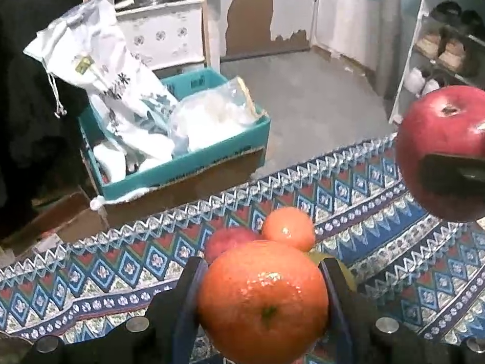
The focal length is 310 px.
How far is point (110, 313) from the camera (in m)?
0.299
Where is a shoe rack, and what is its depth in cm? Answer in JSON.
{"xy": [482, 54], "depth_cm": 87.2}
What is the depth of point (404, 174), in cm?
14.2
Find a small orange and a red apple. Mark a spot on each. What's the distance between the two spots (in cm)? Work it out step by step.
Small orange: at (288, 225), depth ≈ 36.8 cm
Red apple: at (223, 239), depth ≈ 33.3 cm
Difference in the image plane ≈ 7.4 cm
Depth difference = 36.8 - 33.3 = 3.5 cm
Total distance = √(difference in the image plane² + depth difference²) = √(7.4² + 3.5²) = 8.2 cm
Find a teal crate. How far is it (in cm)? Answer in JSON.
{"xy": [186, 84], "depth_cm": 73.7}
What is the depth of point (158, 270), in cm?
35.8
